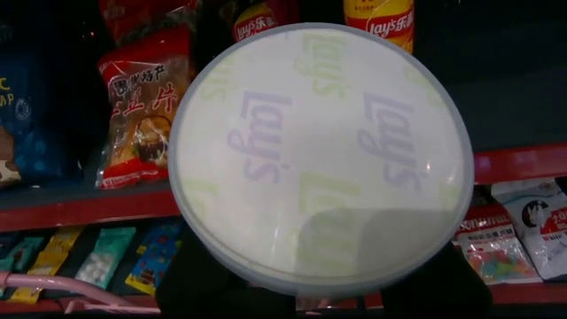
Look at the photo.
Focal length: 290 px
> Give an estimate of the distance between pixel (108, 66) and pixel (491, 176). I need it in inches. Round it. Digits only.
23
> What distance is pixel (508, 30) from the camera at, in inches? Round it. Digits only.
19
> I'd like the distance from the camera to pixel (517, 206). I need it in inches. Round it. Digits only.
25
> How much distance separates the camera from pixel (526, 248), in inches? Round it. Digits only.
24
